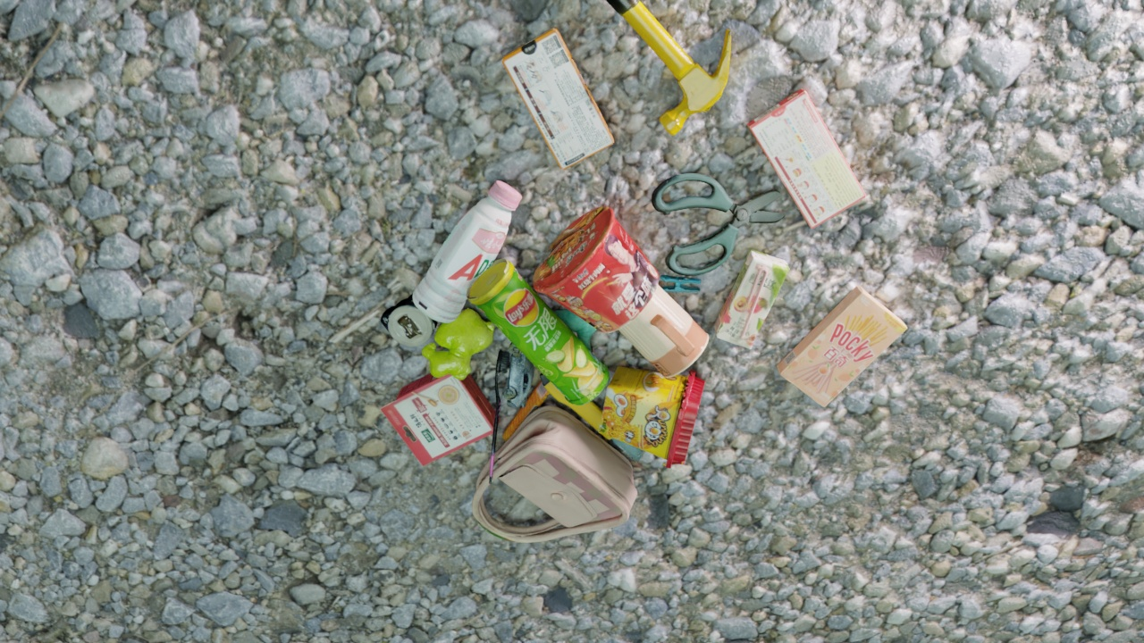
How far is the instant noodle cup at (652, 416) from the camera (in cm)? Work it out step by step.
Endpoints: (692, 372), (667, 467)
True size ~ 13.5 cm
Size in pixels = sqrt((692 - 667)**2 + (467 - 372)**2) = 98 px
Focal length ~ 820 px
Depth = focal length * true size / size in pixels = 820 * 13.5 / 98 = 113.0 cm
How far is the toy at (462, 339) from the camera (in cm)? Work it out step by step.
Endpoints: (479, 314), (434, 377)
True size ~ 10.5 cm
Size in pixels = sqrt((479 - 434)**2 + (377 - 314)**2) = 77 px
Depth = focal length * true size / size in pixels = 820 * 10.5 / 77 = 111.8 cm
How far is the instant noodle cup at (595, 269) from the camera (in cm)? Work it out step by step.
Endpoints: (561, 232), (627, 322)
True size ~ 14.2 cm
Size in pixels = sqrt((627 - 561)**2 + (322 - 232)**2) = 112 px
Depth = focal length * true size / size in pixels = 820 * 14.2 / 112 = 104.0 cm
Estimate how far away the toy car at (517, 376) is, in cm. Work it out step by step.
Endpoints: (521, 352), (516, 408)
True size ~ 7.8 cm
Size in pixels = sqrt((521 - 516)**2 + (408 - 352)**2) = 56 px
Depth = focal length * true size / size in pixels = 820 * 7.8 / 56 = 114.2 cm
